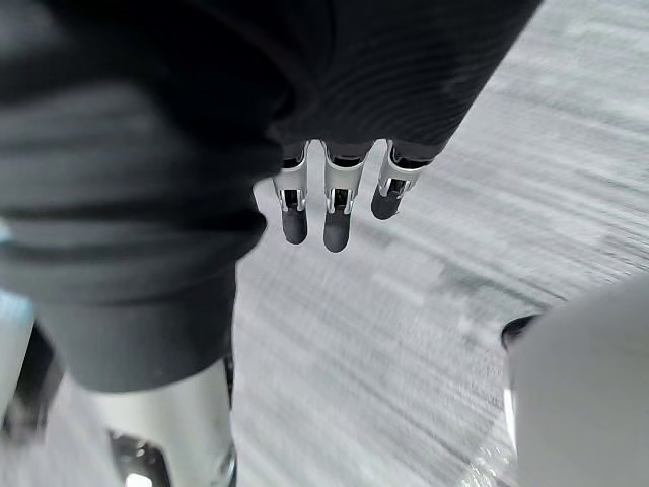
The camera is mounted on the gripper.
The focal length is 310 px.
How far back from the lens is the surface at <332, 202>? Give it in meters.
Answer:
0.159 m or so.
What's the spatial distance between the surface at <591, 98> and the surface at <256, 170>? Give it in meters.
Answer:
Just about 0.640 m.
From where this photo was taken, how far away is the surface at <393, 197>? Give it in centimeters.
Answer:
It's roughly 16.1 cm from the lens.
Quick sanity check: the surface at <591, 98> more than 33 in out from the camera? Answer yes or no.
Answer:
no
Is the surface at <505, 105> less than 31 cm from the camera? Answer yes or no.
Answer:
no
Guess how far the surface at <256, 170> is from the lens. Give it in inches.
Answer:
That's 2.1 in.
